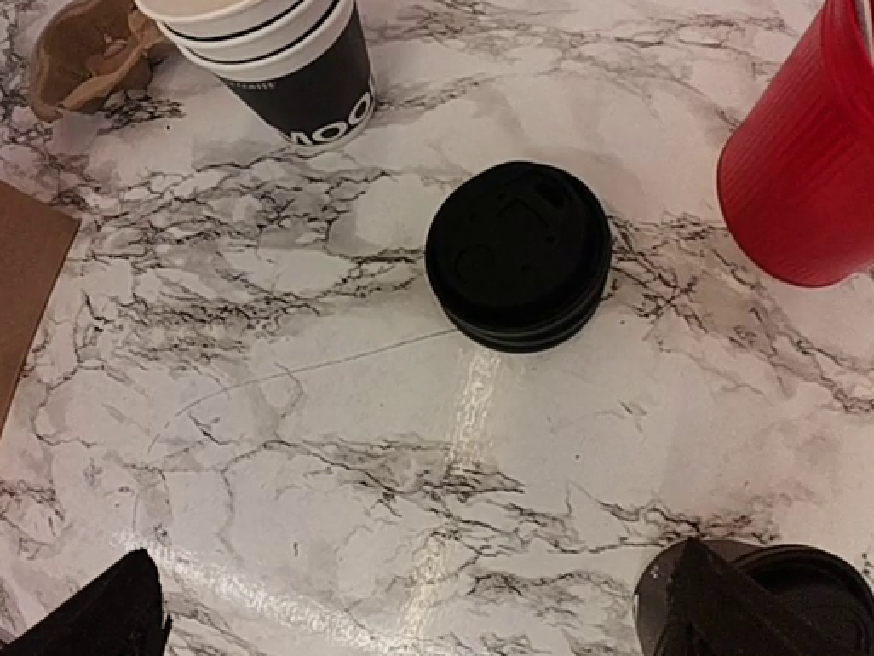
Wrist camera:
[request] Filling the blank in 'the red cup at (x=827, y=184) is to the ___ of the lid at (x=517, y=253)', which word makes it false, left or right?
[reply] Left
[request] Seen from the wrist camera, should the robot steer its gripper right or left to retreat from the red cup at (x=827, y=184)?
[reply] Left
